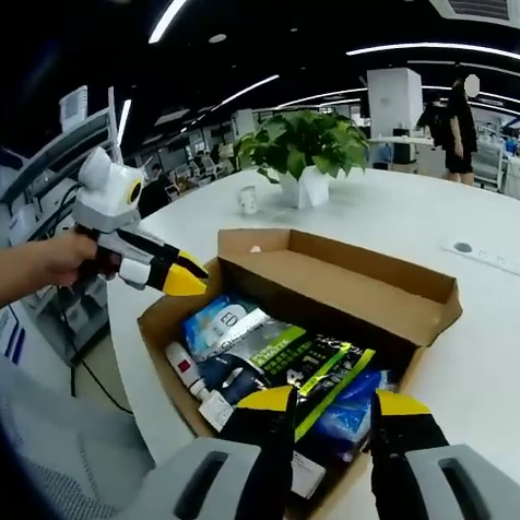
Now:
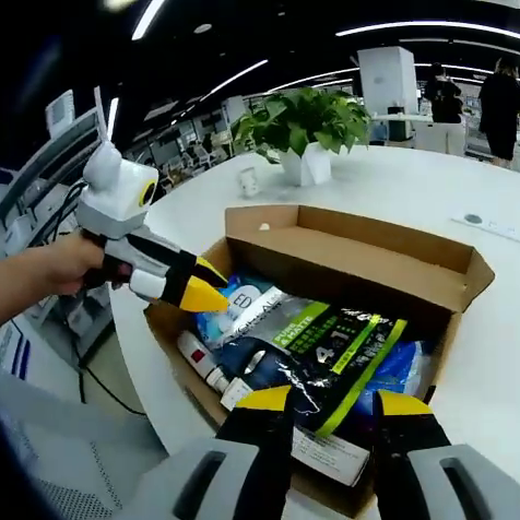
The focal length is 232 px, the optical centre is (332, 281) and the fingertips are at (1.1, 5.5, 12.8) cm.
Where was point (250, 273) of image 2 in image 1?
[238, 293]
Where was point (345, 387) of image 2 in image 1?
[308, 408]
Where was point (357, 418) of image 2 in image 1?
[316, 437]
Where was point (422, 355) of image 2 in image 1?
[386, 384]
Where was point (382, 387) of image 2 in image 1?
[345, 410]
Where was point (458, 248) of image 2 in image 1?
[440, 279]
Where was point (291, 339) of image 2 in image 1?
[266, 359]
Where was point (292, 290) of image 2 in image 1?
[274, 313]
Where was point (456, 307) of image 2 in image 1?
[421, 341]
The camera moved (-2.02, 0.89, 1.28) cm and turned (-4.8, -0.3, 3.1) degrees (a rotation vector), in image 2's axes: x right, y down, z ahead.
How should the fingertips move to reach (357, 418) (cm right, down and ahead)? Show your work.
Match in image 1: (316, 437)
Lens distortion: too large to triangulate
Depth by eye ≈ 13.5 cm
Right of the camera ≈ 1.7 cm
Down from the camera ≈ 9.2 cm
From the fingertips = (right, down, depth) − fingertips = (1.7, 9.2, 13.5) − (1.1, 5.5, 12.8) = (0.6, 3.7, 0.7) cm
If I closed now, would that point be between the fingertips? no
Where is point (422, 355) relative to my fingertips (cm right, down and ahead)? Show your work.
Match in image 1: (386, 384)
Lens distortion: significant, but it mostly cancels in the depth
With the camera's turn undone = (386, 384) rotated by (4.8, 0.3, -3.1) degrees = (390, 359)
Disparity in x = 390 − 422 = -32 px
Pixels from centre = 390 − 332 = 58 px
Depth = (focal length × move right − pixels from centre × move ahead) / disparity = (232 × (-2.02) − 58 × 1.28) / (-32) = (-468.64 − 74.24) / (-32) = -542.88 / (-32) = 17.0 cm
Right of the camera ≈ 7.2 cm
Down from the camera ≈ 5.9 cm
From the fingertips = (right, down, depth) − fingertips = (7.2, 5.9, 17.0) − (1.1, 5.5, 12.8) = (6.1, 0.4, 4.2) cm
If I closed now, would that point be between the fingertips? no
